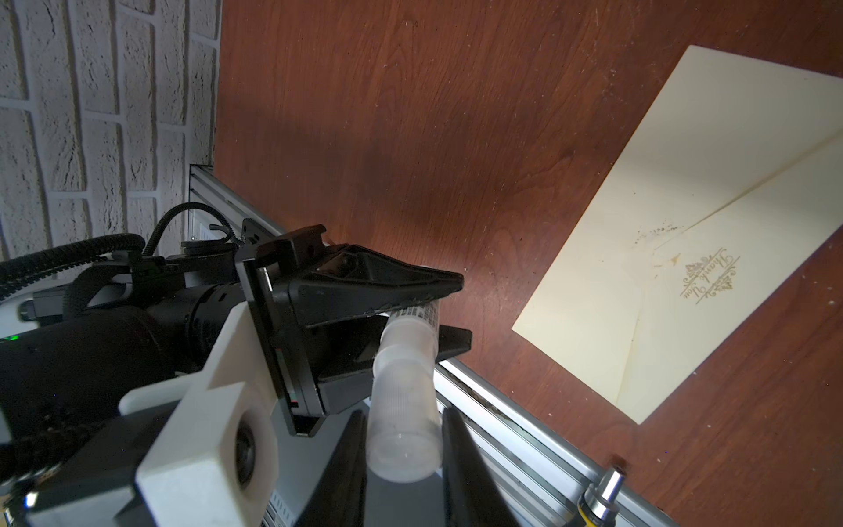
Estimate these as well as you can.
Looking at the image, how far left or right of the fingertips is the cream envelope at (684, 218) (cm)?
right 18.9 centimeters
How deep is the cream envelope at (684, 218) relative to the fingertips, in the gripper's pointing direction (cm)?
approx. 12.2 centimeters
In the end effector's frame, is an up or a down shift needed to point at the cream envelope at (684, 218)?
up
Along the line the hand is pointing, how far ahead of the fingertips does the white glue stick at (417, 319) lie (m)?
approx. 0.044 meters
